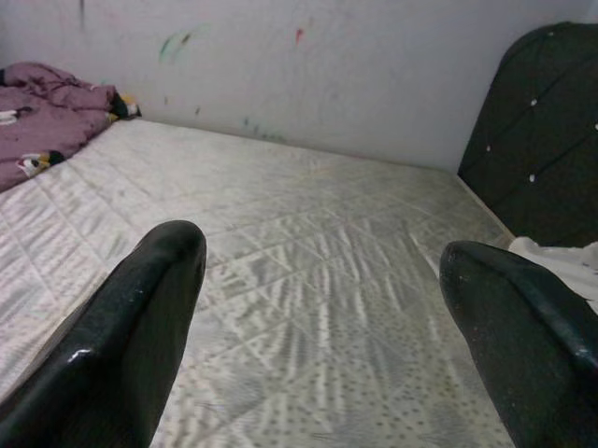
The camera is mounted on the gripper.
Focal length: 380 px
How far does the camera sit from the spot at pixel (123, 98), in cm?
Estimated at 140.3cm.
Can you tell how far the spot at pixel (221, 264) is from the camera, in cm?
That's 76.6cm.
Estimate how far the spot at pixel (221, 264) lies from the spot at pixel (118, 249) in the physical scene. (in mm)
Estimated: 205mm.
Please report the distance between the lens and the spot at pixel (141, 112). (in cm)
Close to 145.1cm.
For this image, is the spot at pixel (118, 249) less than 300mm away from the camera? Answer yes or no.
no
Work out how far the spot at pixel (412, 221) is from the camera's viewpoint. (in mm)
Depth: 1082mm.
